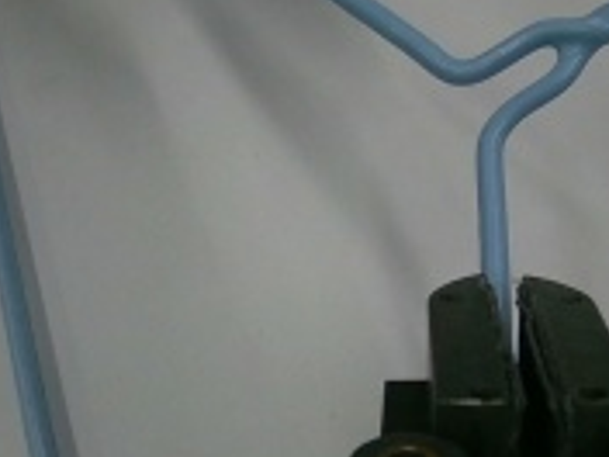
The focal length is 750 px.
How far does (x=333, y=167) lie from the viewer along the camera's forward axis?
169 mm

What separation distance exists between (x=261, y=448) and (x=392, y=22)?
106 millimetres

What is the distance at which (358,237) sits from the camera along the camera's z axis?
0.524ft

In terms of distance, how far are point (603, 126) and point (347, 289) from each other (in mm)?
70

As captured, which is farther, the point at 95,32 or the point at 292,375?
the point at 95,32

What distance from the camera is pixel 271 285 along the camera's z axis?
157 millimetres

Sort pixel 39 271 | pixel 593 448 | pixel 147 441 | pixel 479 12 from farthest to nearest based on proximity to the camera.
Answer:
pixel 479 12 > pixel 39 271 > pixel 147 441 > pixel 593 448

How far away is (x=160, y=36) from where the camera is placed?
0.633 ft

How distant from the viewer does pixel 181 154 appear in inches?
6.90

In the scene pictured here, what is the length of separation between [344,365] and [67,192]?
72mm

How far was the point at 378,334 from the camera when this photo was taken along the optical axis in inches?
5.84

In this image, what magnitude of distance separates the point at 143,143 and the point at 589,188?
0.099 metres

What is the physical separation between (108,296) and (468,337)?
0.096m

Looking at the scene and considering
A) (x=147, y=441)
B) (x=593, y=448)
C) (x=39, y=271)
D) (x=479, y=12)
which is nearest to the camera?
(x=593, y=448)

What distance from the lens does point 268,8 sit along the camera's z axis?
19.4 cm

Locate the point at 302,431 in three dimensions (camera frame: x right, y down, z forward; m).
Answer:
(0.000, 0.038, 0.141)

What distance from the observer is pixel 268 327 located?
15.2cm

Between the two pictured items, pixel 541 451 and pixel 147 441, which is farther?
pixel 147 441

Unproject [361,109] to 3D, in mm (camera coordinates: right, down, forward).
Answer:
(14, -27, 176)

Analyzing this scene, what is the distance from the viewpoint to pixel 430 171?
0.166 meters

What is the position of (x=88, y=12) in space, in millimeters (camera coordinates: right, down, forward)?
(-51, -52, 199)

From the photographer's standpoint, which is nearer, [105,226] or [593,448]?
[593,448]

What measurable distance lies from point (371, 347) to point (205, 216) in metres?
0.047
